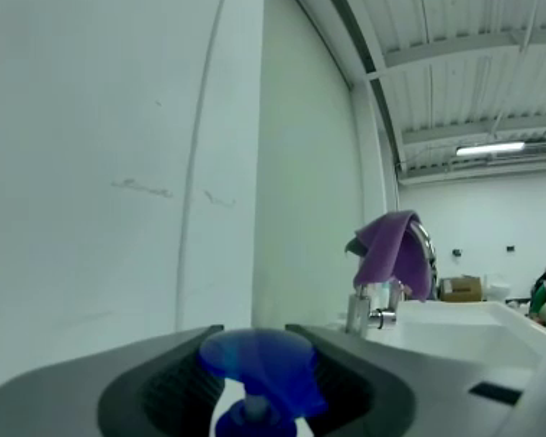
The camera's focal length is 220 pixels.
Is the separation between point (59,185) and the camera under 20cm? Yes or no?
Yes
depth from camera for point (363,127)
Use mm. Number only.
1747
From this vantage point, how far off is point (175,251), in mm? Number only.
164
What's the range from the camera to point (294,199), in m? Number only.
0.741
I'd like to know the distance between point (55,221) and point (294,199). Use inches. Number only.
26.8
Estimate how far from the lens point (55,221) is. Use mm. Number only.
94
